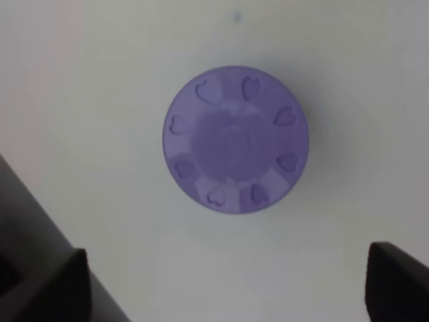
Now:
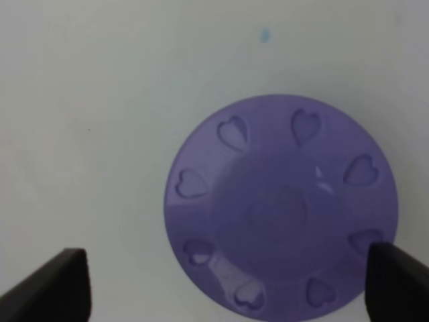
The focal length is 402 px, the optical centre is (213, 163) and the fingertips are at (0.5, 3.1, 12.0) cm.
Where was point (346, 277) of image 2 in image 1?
[276, 184]
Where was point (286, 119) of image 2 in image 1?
[238, 83]
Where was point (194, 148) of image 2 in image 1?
[181, 101]
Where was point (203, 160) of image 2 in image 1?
[186, 109]
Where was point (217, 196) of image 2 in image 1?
[196, 133]
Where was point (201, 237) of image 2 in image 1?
[186, 159]
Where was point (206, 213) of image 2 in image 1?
[189, 143]
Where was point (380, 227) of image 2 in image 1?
[296, 152]
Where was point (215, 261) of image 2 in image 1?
[195, 174]
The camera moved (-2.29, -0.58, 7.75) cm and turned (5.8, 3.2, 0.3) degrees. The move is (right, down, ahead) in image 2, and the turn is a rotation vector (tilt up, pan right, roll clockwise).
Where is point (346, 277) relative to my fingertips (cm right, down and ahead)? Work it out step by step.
Match in image 1: (276, 184)
Lens distortion: small
Without the rotation = (276, 184) rotated by (-5.8, -3.2, -0.3) degrees = (254, 225)
Disparity in x = 254 − 346 = -92 px
Pixels from centre = 254 − 213 = 41 px
Depth = (focal length × move right − pixels from centre × move ahead) / disparity = (402 × (-2.29) − 41 × 7.75) / (-92) = (-920.58 − 317.75) / (-92) = -1238.33 / (-92) = 13.5 cm
Right of the camera = (x − centre x) × depth / focal length = (346 − 213) × 13.5 / 402 = 4.5 cm
Down from the camera = (y − centre y) × depth / focal length = (277 − 163) × 13.5 / 402 = 3.8 cm
Offset = (right, down, depth) − fingertips = (4.5, 3.8, 13.5) − (0.5, 3.1, 12.0) = (4.0, 0.7, 1.5) cm
Between the fingers? maybe
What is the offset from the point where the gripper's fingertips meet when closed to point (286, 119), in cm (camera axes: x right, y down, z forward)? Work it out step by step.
Match in image 1: (238, 83)
Lens distortion: small
Without the rotation = (238, 83) rotated by (-5.8, -3.2, -0.3) degrees = (215, 125)
Disparity in x = 215 − 286 = -71 px
Pixels from centre = 215 − 213 = 2 px
Depth = (focal length × move right − pixels from centre × move ahead) / disparity = (402 × (-2.29) − 2 × 7.75) / (-71) = (-920.58 − 15.5) / (-71) = -936.08 / (-71) = 13.2 cm
Right of the camera = (x − centre x) × depth / focal length = (286 − 213) × 13.2 / 402 = 2.4 cm
Down from the camera = (y − centre y) × depth / focal length = (119 − 163) × 13.2 / 402 = -1.4 cm
Offset = (right, down, depth) − fingertips = (2.4, -1.4, 13.2) − (0.5, 3.1, 12.0) = (1.9, -4.5, 1.2) cm
Between the fingers? no
